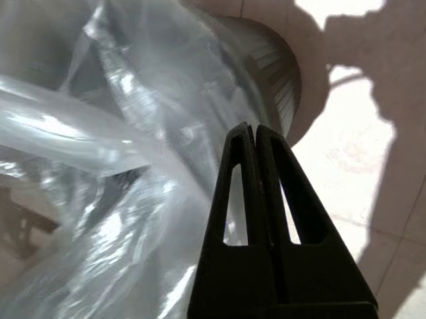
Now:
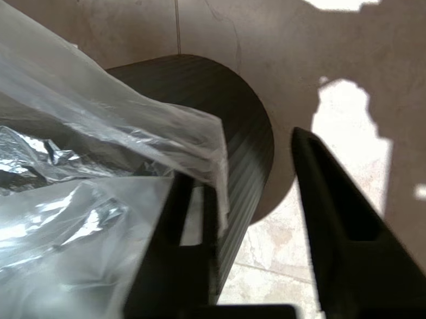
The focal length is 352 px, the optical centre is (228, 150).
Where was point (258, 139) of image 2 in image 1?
[294, 86]
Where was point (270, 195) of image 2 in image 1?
[290, 137]
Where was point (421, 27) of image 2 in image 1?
[419, 20]
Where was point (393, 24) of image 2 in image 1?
[402, 15]
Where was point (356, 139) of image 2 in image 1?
[362, 97]
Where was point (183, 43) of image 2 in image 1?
[245, 9]
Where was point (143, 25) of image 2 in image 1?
out of view
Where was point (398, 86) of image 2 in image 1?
[398, 60]
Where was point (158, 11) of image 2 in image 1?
out of view
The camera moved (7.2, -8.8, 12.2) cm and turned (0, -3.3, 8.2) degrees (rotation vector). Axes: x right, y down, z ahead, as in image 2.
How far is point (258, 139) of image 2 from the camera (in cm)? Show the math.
Match in image 1: (294, 86)
Lens distortion: small
Corrected for the turn = (294, 86) rotated by (0, 3.3, -8.2) degrees = (305, 75)
Parallax in y = 75 - 139 = -64 px
Pixels from centre = 75 - 150 = -75 px
Depth = (focal length × move down - pixels from centre × move ahead) / parallax = (352 × (-8.8) - (-75) × 12.2) / (-64) = (-3097.6 - (-915)) / (-64) = -2182.6 / (-64) = 34.1 cm
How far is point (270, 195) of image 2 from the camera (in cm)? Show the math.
Match in image 1: (290, 137)
Lens distortion: small
Corrected for the turn = (290, 137) rotated by (0, 3.3, -8.2) degrees = (309, 127)
Parallax in y = 127 - 195 = -68 px
Pixels from centre = 127 - 150 = -23 px
Depth = (focal length × move down - pixels from centre × move ahead) / parallax = (352 × (-8.8) - (-23) × 12.2) / (-68) = (-3097.6 - (-280.6)) / (-68) = -2817 / (-68) = 41.4 cm
